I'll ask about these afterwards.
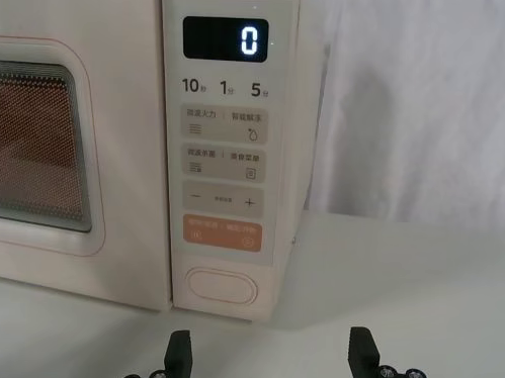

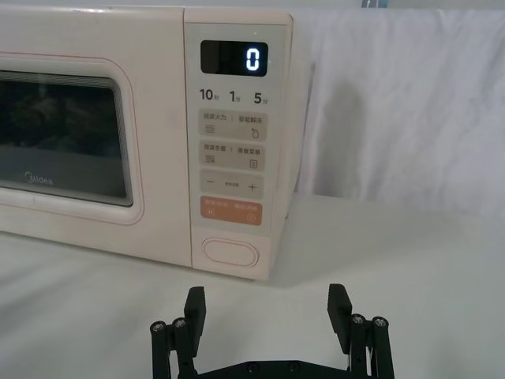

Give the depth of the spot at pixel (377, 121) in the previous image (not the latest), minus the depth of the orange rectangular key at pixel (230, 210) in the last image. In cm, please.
28.8 cm

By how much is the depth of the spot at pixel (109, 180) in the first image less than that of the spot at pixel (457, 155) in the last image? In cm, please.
25.4 cm

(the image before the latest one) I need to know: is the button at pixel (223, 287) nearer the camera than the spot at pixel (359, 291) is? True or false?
true

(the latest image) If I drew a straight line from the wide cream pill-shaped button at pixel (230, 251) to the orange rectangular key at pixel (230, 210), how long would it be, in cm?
approximately 4.6 cm

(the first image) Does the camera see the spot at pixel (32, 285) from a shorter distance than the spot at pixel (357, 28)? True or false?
true

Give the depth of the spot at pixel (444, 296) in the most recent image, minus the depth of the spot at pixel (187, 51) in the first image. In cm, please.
7.7 cm

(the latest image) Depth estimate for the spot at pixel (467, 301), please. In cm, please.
approximately 32.0 cm

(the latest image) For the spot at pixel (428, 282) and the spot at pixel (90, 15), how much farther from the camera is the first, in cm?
approximately 10.0 cm

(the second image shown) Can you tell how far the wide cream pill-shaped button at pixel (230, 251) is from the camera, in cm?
approximately 30.7 cm

